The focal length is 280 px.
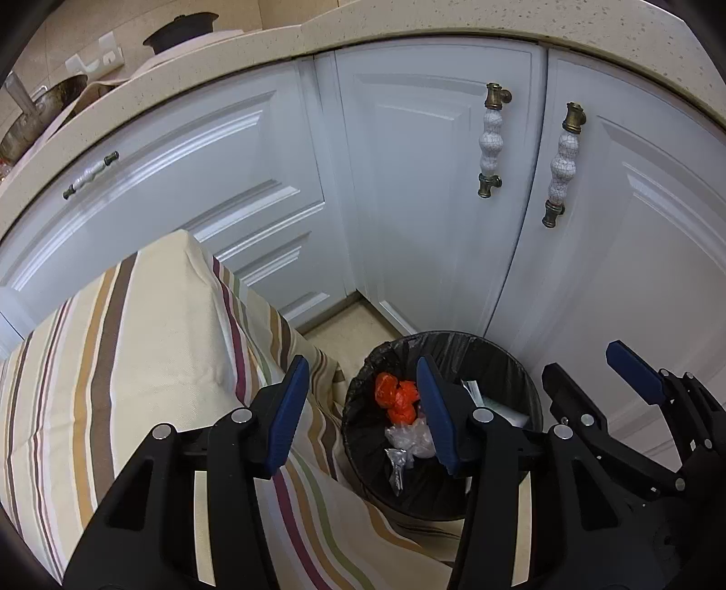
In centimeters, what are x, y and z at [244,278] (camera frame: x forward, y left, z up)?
(56.5, 25.9, 3.3)

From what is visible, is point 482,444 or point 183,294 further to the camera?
point 183,294

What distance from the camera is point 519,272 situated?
298 millimetres

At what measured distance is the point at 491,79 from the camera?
0.184 m

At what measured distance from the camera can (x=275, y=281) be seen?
0.623m

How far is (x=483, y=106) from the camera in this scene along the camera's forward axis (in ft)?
0.697

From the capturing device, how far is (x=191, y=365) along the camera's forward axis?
0.147 meters

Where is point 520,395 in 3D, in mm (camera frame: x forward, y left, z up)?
(333, -221, -144)

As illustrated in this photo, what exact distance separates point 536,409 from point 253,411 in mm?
366

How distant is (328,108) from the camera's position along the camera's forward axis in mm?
429

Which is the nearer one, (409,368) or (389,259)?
(409,368)

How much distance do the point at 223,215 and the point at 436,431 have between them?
1.679 ft

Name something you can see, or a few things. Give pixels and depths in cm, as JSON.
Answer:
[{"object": "striped cloth", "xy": [135, 341], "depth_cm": 16.0}]

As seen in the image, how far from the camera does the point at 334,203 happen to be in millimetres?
593

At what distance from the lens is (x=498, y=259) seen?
1.040 ft

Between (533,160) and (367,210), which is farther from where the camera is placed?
(367,210)

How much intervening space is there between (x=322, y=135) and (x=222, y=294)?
0.395 m

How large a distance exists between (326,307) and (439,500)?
0.593 meters
